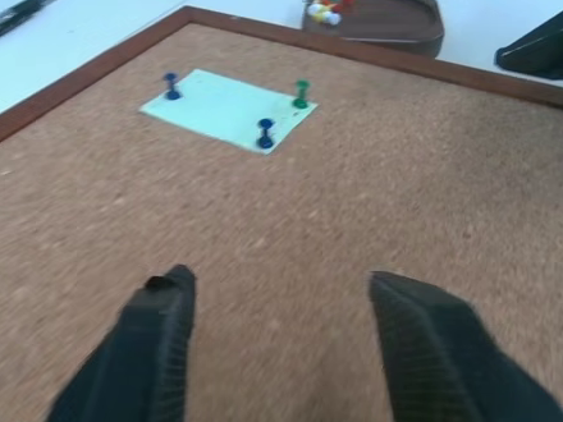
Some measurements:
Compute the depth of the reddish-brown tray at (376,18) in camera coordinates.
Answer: 33.8 cm
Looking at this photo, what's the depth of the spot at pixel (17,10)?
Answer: 36.5 cm
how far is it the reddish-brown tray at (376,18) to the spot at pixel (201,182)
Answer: 19.5 cm
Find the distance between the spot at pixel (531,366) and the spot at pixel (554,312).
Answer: 2.4 cm
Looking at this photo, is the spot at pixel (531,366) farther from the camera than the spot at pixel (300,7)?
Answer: no
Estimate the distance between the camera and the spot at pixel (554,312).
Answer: 16.4 cm
